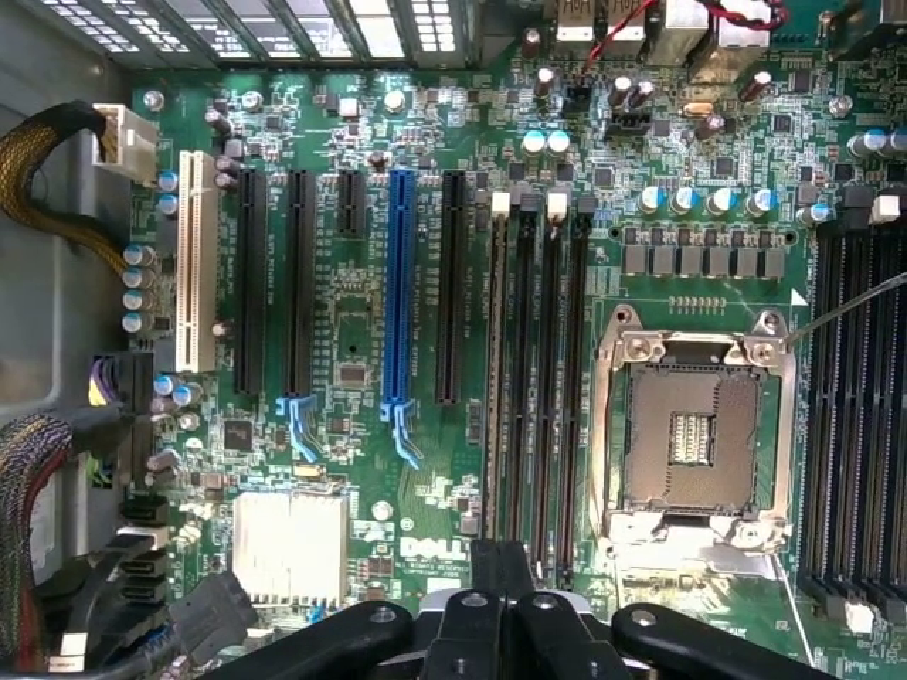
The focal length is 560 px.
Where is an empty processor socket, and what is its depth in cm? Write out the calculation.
Pixel: (696, 438)
Endpoints: (688, 514), (697, 365)
Size in the image = sqrt((697 - 688)^2 + (514 - 365)^2) = 149 px
Actual size ≈ 5.9 cm
Distance = focal length * actual size / size in the image = 560 * 5.9 / 149 = 22.2 cm
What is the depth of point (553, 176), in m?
0.220
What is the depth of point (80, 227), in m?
0.206
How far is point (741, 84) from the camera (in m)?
0.213
